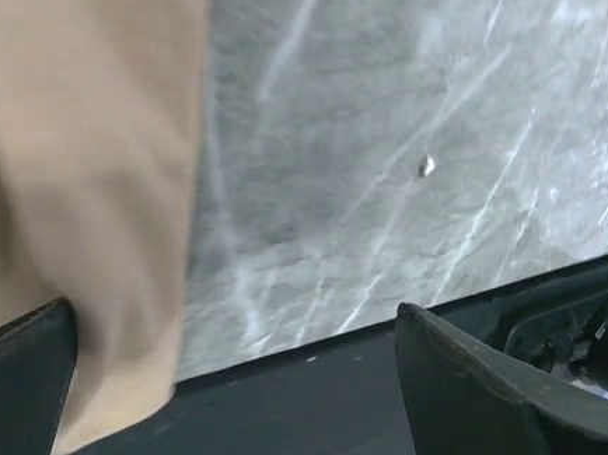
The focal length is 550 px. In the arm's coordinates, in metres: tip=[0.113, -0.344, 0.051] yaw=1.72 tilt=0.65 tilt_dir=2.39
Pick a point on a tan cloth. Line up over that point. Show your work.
Tan cloth: at (9, 53)
Spot straight below the gripper: (181, 253)
Gap right in the picture: about -0.040 m
Gap up in the picture: about 0.064 m
Picture right, in the arm's axes = (cos(yaw), sin(yaw)) = (cos(1.72), sin(1.72)) = (-0.149, 0.989)
Picture up, in the arm's axes = (-sin(yaw), cos(yaw)) = (-0.989, -0.149)
Move = gap right * picture right + gap up * picture up = -0.040 * (-0.149, 0.989) + 0.064 * (-0.989, -0.149) = (-0.057, -0.049) m
New position = tip + move = (0.113, -0.344) + (-0.057, -0.049) = (0.056, -0.393) m
Length of the move = sqrt((-0.057)^2 + (-0.049)^2) = 0.075 m
Lined up before the move (within 0.02 m)? 0.075 >= 0.02, so no
